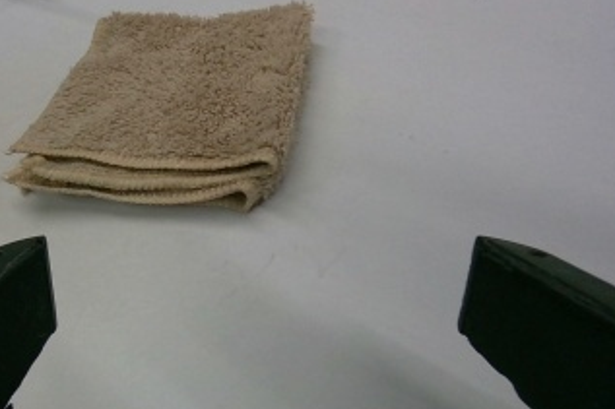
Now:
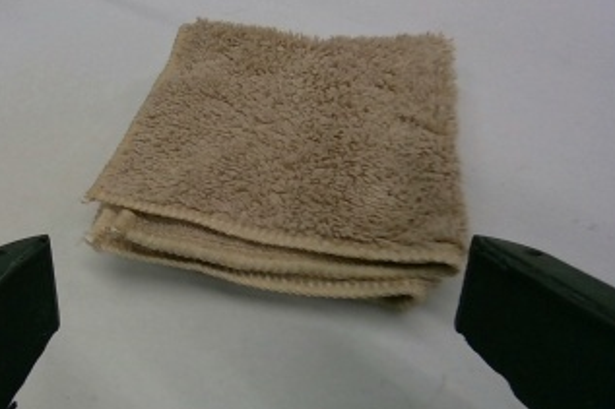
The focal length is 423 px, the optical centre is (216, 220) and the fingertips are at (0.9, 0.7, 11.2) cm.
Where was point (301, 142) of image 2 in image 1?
[179, 94]
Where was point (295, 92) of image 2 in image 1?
[183, 58]
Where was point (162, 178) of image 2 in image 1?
[69, 131]
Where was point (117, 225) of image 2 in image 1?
[26, 164]
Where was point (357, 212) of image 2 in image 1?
[210, 137]
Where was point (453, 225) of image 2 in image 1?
[273, 135]
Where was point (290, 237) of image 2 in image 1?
[156, 161]
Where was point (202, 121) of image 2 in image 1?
[107, 88]
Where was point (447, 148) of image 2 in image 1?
[286, 83]
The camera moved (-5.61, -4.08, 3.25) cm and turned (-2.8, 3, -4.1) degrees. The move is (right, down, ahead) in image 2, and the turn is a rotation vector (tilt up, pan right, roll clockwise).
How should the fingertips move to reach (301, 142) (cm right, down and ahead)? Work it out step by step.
In image 1: (179, 94)
Lens distortion: small
Corrected for the turn = (179, 94) rotated by (2.8, -3, 4.1) degrees = (166, 67)
Disparity in x = 166 − 301 = -135 px
Pixels from centre = 166 − 216 = -50 px
Depth = (focal length × move right − pixels from centre × move ahead) ÷ disparity = (423 × (-5.61) − (-50) × 3.25) ÷ (-135) = (-2373.03 − (-162.5)) ÷ (-135) = -2210.53 ÷ (-135) = 16.4 cm
Right of the camera = (x − centre x) × depth ÷ focal length = (301 − 216) × 16.4 ÷ 423 = 3.3 cm
Down from the camera = (y − centre y) × depth ÷ focal length = (142 − 220) × 16.4 ÷ 423 = -3.0 cm
Offset = (right, down, depth) − fingertips = (3.3, -3.0, 16.4) − (0.9, 0.7, 11.2) = (2.4, -3.7, 5.2) cm
Between the fingers? no
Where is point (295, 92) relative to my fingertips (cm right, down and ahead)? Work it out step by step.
In image 1: (183, 58)
Lens distortion: small
Corrected for the turn = (183, 58) rotated by (2.8, -3, 4.1) degrees = (172, 30)
Disparity in x = 172 − 295 = -123 px
Pixels from centre = 172 − 216 = -44 px
Depth = (focal length × move right − pixels from centre × move ahead) ÷ disparity = (423 × (-5.61) − (-44) × 3.25) ÷ (-123) = (-2373.03 − (-143)) ÷ (-123) = -2230.03 ÷ (-123) = 18.1 cm
Right of the camera = (x − centre x) × depth ÷ focal length = (295 − 216) × 18.1 ÷ 423 = 3.4 cm
Down from the camera = (y − centre y) × depth ÷ focal length = (92 − 220) × 18.1 ÷ 423 = -5.5 cm
Offset = (right, down, depth) − fingertips = (3.4, -5.5, 18.1) − (0.9, 0.7, 11.2) = (2.5, -6.2, 6.9) cm
Between the fingers? no
